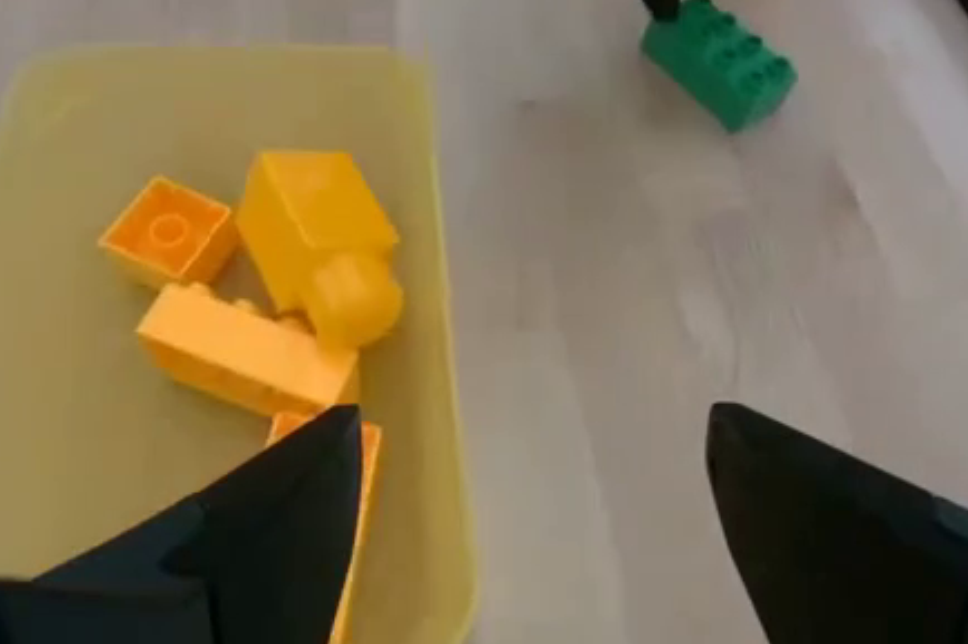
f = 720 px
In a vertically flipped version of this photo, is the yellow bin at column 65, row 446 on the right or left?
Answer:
left
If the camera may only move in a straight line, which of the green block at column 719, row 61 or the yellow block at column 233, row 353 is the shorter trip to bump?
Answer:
the yellow block
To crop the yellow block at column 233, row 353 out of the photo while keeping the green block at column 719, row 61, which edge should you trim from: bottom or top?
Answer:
bottom
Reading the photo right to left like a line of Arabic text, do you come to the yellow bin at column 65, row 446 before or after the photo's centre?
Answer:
after
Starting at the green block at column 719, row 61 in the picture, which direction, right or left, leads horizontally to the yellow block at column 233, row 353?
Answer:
left
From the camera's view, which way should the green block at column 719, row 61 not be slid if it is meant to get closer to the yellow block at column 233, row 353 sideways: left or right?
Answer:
right
